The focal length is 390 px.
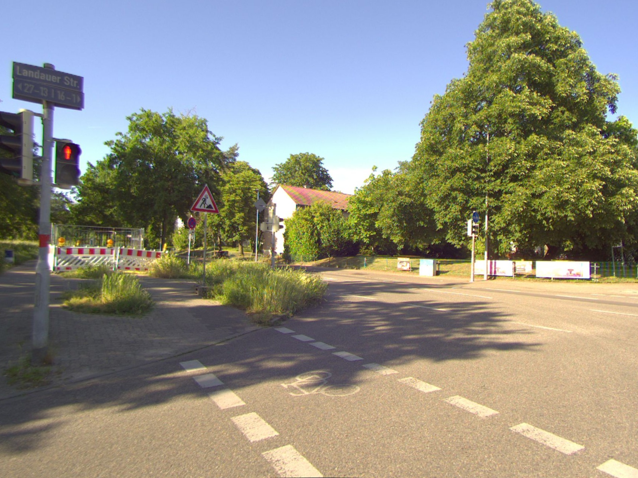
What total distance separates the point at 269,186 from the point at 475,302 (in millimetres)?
58582

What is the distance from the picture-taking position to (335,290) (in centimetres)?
1376

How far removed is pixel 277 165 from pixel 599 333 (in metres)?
73.9

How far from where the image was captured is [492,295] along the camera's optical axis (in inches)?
512

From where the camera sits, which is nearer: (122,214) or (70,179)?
(70,179)

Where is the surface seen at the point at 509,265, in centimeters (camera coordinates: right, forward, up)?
(1069, 2213, -144)

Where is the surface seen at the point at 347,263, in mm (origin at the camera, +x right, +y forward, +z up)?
(2465, 33993, -2006)

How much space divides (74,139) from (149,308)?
392 cm

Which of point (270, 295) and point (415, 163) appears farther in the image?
point (415, 163)

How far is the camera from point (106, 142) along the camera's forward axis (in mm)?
33050

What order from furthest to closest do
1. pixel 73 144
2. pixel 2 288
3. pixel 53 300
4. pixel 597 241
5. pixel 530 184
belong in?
pixel 597 241
pixel 530 184
pixel 2 288
pixel 53 300
pixel 73 144

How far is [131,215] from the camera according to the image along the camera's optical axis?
26.9 m

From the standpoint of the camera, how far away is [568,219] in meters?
19.9

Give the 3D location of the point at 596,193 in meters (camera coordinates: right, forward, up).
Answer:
(13.21, 18.71, 2.08)

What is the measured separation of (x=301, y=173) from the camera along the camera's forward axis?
71.6 m

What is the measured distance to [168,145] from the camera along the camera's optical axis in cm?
2729

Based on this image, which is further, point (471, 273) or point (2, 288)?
point (471, 273)

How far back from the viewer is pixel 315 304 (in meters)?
10.1

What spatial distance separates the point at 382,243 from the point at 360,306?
1602 inches

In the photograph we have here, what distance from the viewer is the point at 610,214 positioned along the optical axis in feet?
61.5

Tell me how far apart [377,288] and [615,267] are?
56.3 feet

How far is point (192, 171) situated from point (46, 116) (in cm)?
2283

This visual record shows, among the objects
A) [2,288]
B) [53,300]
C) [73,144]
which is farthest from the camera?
[2,288]
